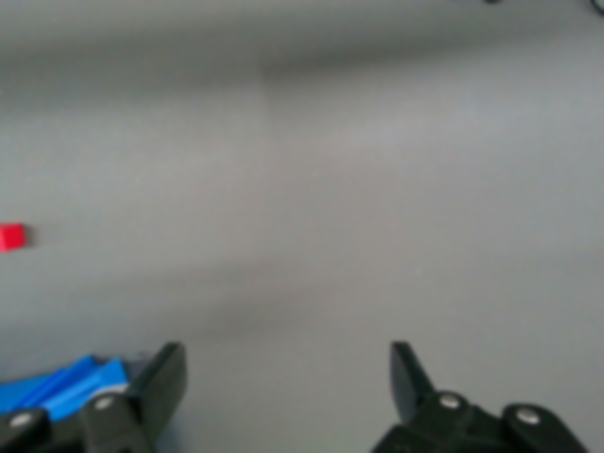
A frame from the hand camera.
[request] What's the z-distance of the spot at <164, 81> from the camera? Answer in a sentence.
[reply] The distance between the lens and the spot at <164, 81> is 52.7 cm.
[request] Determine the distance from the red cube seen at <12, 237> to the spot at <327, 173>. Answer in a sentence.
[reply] distance from the red cube seen at <12, 237> to the spot at <327, 173> is roughly 49.5 cm
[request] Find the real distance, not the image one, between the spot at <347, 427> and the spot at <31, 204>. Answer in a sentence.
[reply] The spot at <347, 427> and the spot at <31, 204> sit about 63.0 cm from each other.
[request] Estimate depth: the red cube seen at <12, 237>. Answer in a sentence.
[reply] In camera coordinates, the red cube seen at <12, 237> has a depth of 55.8 cm.
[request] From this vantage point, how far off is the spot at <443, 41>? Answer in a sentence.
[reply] The range from the camera to the spot at <443, 41> is 50.8 cm.
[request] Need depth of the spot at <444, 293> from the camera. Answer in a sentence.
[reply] The spot at <444, 293> lies at roughly 57.5 cm from the camera.
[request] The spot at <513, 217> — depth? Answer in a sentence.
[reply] The spot at <513, 217> is at a depth of 55.0 cm.
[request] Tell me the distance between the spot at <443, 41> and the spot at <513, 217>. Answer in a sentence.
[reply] The real-world distance between the spot at <443, 41> and the spot at <513, 217> is approximately 27.8 cm.
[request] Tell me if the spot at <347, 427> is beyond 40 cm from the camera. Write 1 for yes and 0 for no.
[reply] 1
